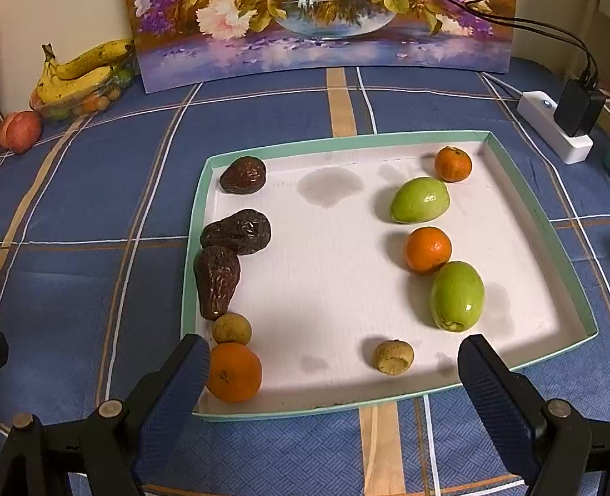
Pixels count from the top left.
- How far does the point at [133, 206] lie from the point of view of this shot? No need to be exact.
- 0.32 m
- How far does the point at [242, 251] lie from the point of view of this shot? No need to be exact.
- 0.26 m
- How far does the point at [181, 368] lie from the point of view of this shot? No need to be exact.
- 0.09 m
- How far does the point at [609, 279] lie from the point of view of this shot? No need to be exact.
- 0.22 m
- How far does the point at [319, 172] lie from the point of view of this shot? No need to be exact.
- 0.32 m
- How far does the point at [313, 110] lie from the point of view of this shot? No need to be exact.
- 0.38 m
